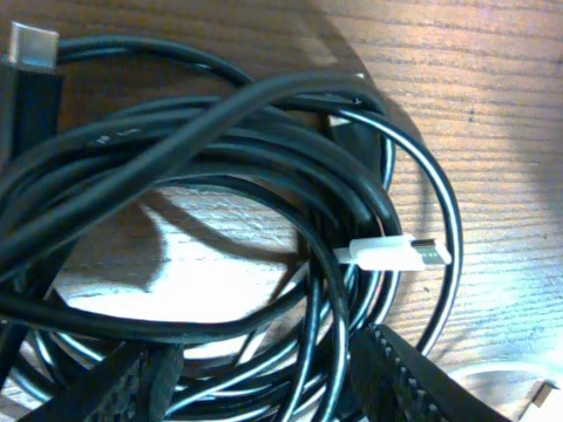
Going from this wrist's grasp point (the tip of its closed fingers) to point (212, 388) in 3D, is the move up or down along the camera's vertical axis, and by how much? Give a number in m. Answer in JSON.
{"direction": "down", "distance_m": 0.021}

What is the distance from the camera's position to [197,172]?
0.295 ft

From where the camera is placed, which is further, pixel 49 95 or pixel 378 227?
pixel 378 227

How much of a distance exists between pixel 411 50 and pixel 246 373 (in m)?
0.110

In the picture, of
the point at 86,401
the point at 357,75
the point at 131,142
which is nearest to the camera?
the point at 86,401

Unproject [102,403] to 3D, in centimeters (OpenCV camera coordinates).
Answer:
(-3.0, 3.2, 6.2)

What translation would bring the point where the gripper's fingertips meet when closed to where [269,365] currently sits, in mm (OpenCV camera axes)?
(0, 16, 28)

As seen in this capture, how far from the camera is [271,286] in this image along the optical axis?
0.398ft

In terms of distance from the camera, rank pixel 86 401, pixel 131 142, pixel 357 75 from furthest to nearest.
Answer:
pixel 357 75
pixel 131 142
pixel 86 401

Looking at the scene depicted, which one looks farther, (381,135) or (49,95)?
(381,135)

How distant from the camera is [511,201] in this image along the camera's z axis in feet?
0.484

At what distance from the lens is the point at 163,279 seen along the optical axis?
107 millimetres

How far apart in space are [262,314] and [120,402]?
0.162 ft

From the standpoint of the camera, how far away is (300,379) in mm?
120

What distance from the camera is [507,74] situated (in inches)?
4.98

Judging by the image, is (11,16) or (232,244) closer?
(11,16)

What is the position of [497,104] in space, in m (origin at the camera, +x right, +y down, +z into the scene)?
(0.072, -0.036, 0.129)

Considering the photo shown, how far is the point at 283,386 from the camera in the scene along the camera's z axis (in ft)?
0.415

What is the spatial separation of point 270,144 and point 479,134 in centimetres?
8.0

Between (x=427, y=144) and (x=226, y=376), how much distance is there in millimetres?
98

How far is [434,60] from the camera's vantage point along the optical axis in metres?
0.115

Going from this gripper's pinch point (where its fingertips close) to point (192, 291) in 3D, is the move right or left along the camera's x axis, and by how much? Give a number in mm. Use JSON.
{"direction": "left", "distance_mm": 22}

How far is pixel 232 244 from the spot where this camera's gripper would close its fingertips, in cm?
3.1

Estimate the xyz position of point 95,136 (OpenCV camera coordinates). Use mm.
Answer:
(-38, -15, 76)

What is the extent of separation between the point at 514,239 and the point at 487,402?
0.091 meters

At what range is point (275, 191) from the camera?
0.110 meters

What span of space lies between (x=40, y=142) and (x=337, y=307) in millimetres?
86
